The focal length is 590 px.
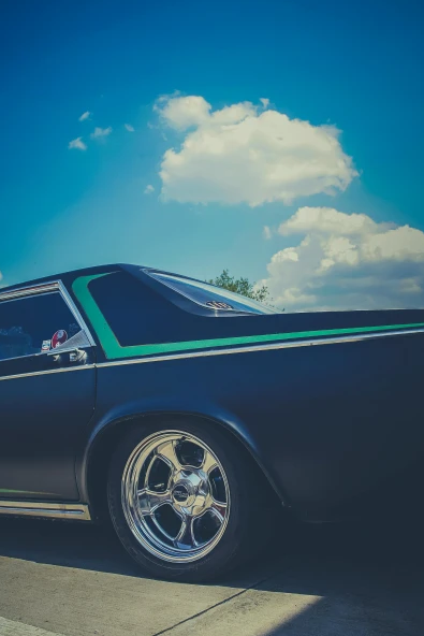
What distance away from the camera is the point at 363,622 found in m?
2.10

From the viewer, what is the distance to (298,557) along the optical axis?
291 cm

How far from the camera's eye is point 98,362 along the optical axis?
9.56 feet

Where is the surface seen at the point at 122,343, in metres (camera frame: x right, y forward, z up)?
(-0.44, 2.90, -0.13)

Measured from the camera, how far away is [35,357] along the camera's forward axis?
3.19 m

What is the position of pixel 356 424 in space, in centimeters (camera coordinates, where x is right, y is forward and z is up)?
(56, 227, -41)

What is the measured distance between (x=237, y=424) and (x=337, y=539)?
4.08 ft

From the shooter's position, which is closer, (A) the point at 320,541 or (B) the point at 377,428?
(B) the point at 377,428

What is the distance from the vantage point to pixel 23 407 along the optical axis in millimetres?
3127

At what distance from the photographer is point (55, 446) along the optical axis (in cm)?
297

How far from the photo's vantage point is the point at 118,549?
10.9ft

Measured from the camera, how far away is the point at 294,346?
2421 mm

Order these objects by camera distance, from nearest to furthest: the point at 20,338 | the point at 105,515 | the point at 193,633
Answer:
the point at 193,633 < the point at 105,515 < the point at 20,338

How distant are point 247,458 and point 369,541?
3.57 feet

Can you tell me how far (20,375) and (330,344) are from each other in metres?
1.75

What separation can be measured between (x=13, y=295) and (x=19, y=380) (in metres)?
0.66

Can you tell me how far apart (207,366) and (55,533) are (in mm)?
2008

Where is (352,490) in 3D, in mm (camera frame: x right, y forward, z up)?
(549, 2277, -674)

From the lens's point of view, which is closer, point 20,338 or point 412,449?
point 412,449

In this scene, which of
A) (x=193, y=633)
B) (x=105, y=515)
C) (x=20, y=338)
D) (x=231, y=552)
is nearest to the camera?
(x=193, y=633)

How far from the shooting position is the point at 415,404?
2213mm

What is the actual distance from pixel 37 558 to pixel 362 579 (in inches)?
70.4
